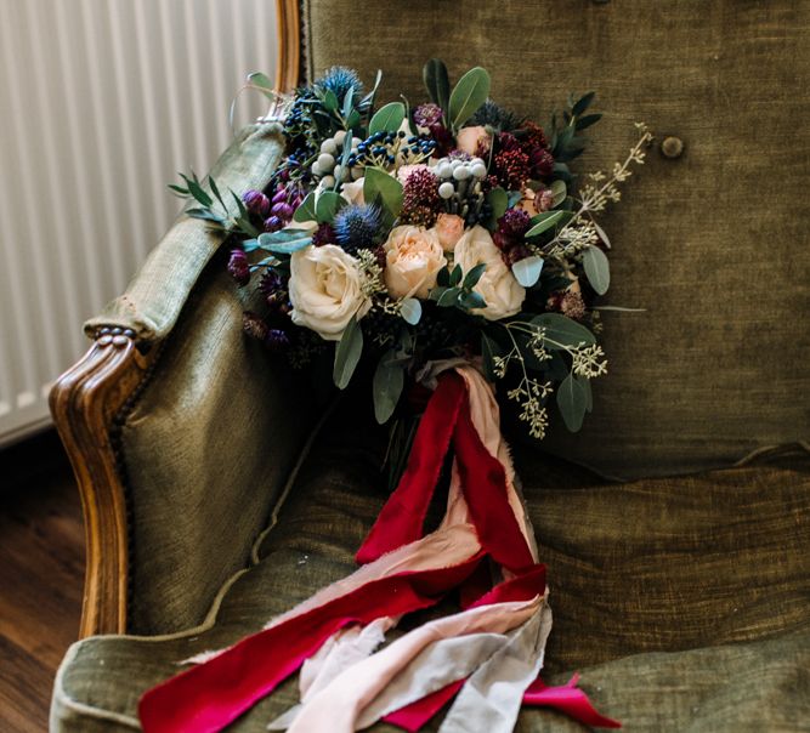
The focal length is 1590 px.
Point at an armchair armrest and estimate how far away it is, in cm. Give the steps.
Pixel: (152, 380)
Opposite edges: (112, 631), (247, 129)
Size in the image = sqrt((247 - 112)^2 + (631 - 129)^2) = 520 px
Actual size: about 41.0 cm
Distance from the camera = focal length * actual size / size in the image = 1590 * 41.0 / 520 = 125.4 cm
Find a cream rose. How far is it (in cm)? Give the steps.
Pixel: (326, 290)
Opposite edges: (316, 246), (336, 340)
Size in the image = sqrt((336 - 316)^2 + (340 - 246)^2) = 96 px
Actual size: about 8.0 cm
Distance from the camera = focal length * actual size / size in the image = 1590 * 8.0 / 96 = 132.5 cm
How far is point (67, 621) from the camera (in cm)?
170.3
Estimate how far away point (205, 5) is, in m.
1.775
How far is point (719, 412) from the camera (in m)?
1.517
